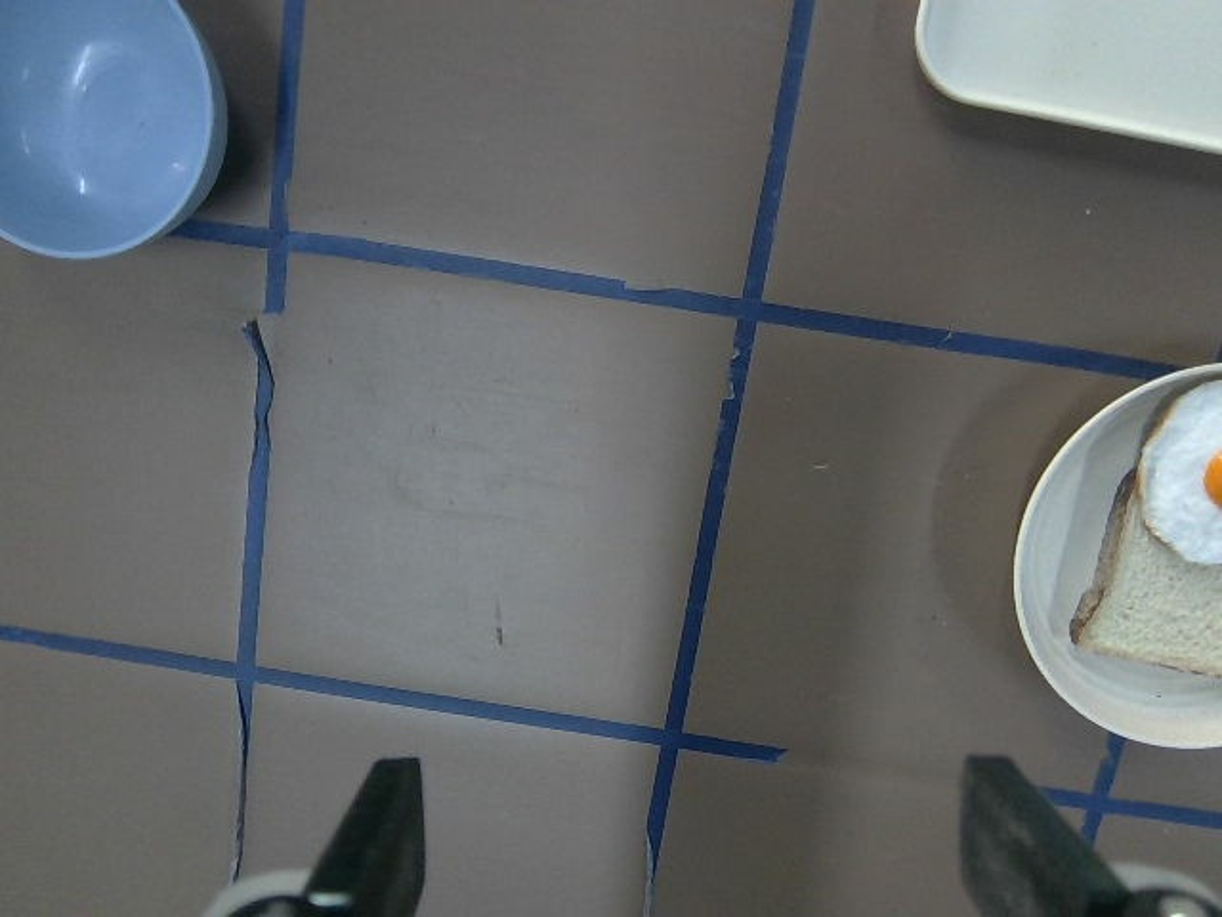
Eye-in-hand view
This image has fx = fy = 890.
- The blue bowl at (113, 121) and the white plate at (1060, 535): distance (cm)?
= 52.3
